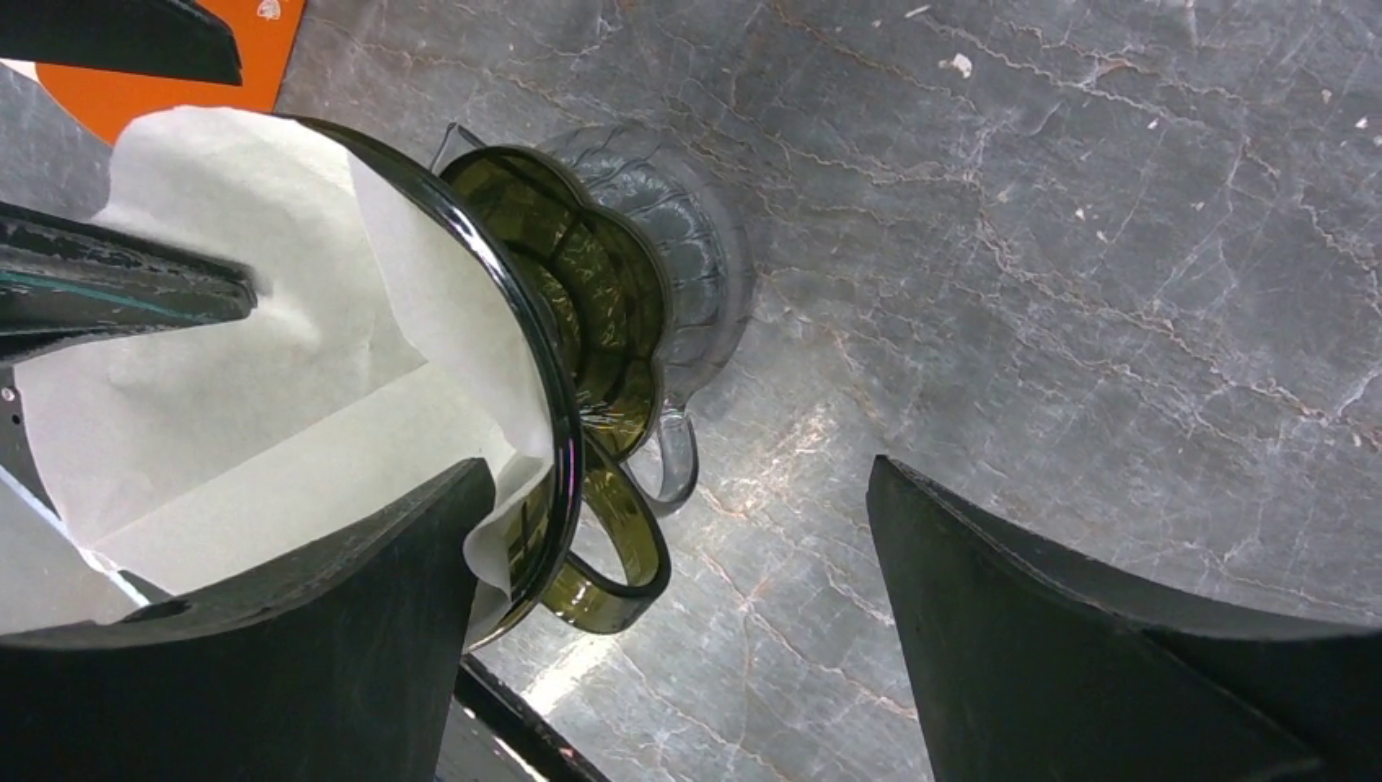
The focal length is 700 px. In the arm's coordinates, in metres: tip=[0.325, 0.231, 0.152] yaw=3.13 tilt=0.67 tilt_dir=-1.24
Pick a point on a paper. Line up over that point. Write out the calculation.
Paper: pixel (227, 435)
Where the gripper would land: (773, 350)
Gap right in the image: about -0.087 m
Gap up in the image: about 0.012 m (measured in the arm's xy plane; from this camera angle, the point appears below the landing spot)
Image right, in the arm's axes = (cos(yaw), sin(yaw)) = (cos(3.13), sin(3.13)) = (-1.000, 0.012)
Image up, in the arm's axes = (-sin(yaw), cos(yaw)) = (-0.012, -1.000)
Move = gap right * image right + gap up * image up = -0.087 * (-1.000, 0.012) + 0.012 * (-0.012, -1.000) = (0.087, -0.013) m
Goal = tip + move = (0.325, 0.231) + (0.087, -0.013) = (0.412, 0.218) m
Length of the move = sqrt(0.087^2 + (-0.013)^2) = 0.088 m
Already lined up (within 0.02 m)? 0.088 >= 0.02, so no
